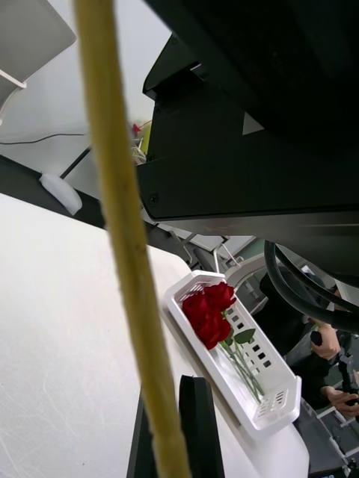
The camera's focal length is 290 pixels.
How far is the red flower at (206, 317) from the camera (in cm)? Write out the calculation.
Real size: about 7.2 cm
Opposite edges: (192, 327), (218, 309)
Size in the image = sqrt((218 - 192)^2 + (327 - 309)^2) = 32 px
Depth = focal length * real size / size in the image = 290 * 7.2 / 32 = 65.2 cm
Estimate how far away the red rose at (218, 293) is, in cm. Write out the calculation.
Real size: about 6.9 cm
Opposite edges: (216, 285), (224, 310)
Size in the image = sqrt((224 - 216)^2 + (310 - 285)^2) = 26 px
Depth = focal length * real size / size in the image = 290 * 6.9 / 26 = 77.0 cm
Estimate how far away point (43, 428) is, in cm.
29.8
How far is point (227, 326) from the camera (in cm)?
64.9
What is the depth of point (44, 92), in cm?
181.9
